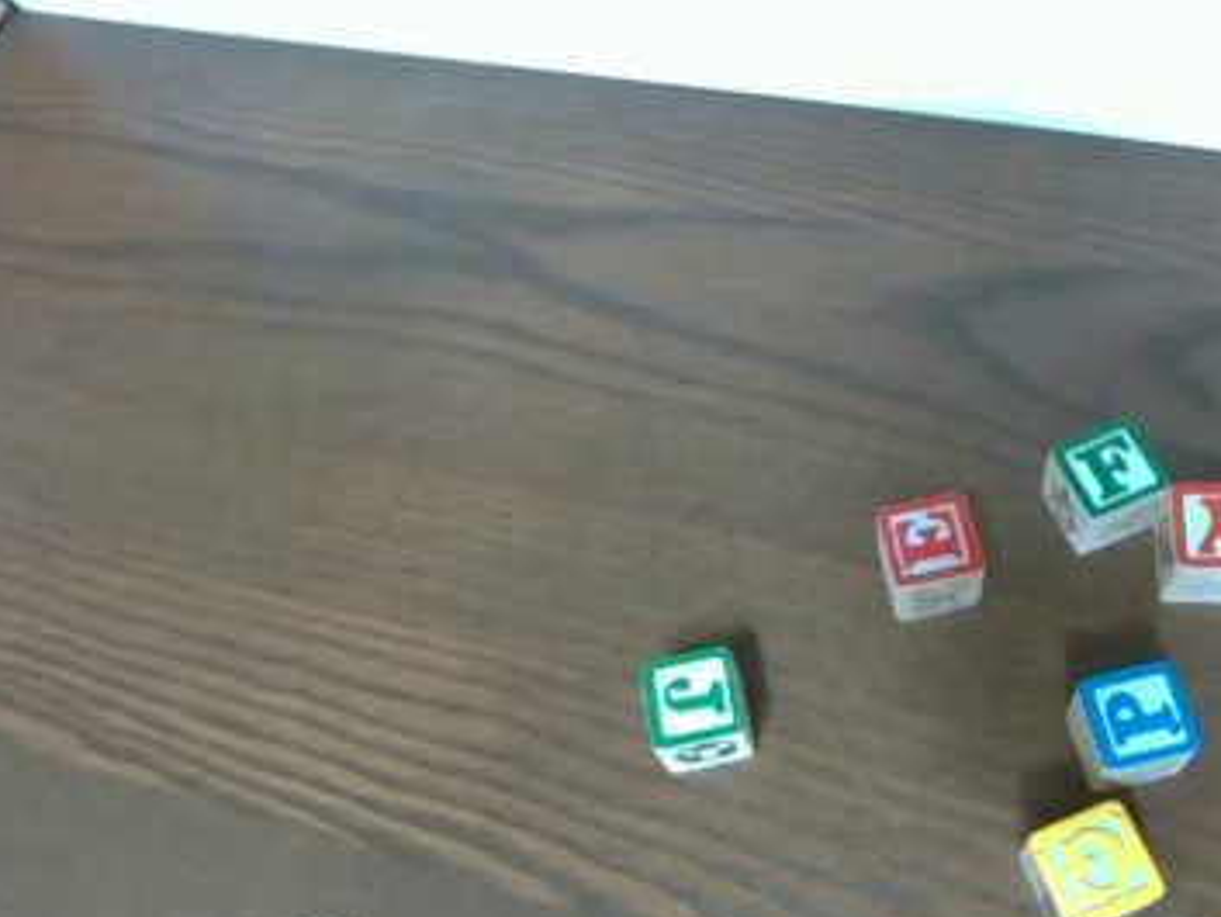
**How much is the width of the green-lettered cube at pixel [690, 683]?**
30 millimetres.

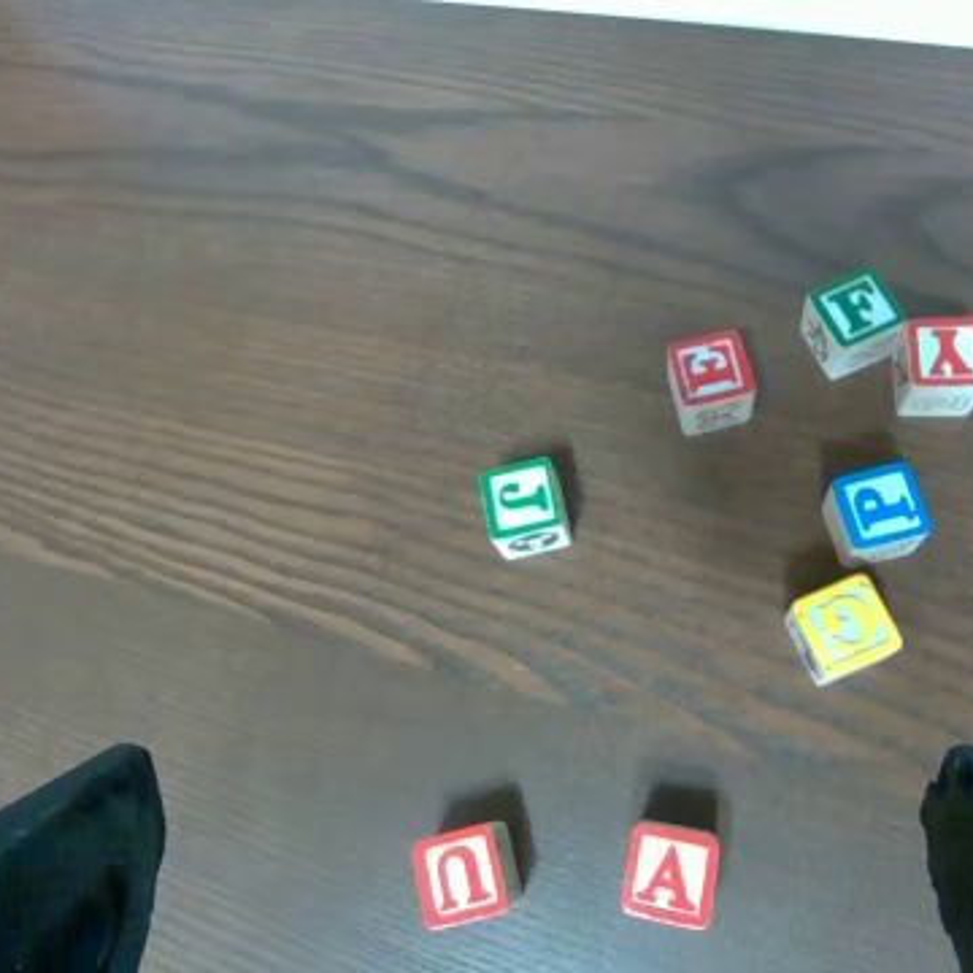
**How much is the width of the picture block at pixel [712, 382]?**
33 millimetres.

